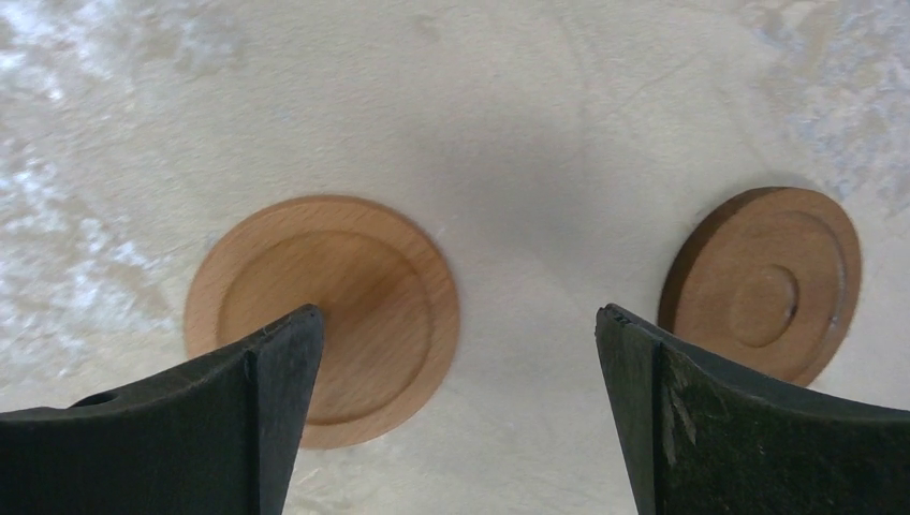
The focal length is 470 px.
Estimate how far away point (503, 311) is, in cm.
18.2
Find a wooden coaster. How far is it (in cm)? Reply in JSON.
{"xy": [333, 252], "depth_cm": 15.4}
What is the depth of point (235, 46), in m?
0.13
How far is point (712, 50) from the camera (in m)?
0.18
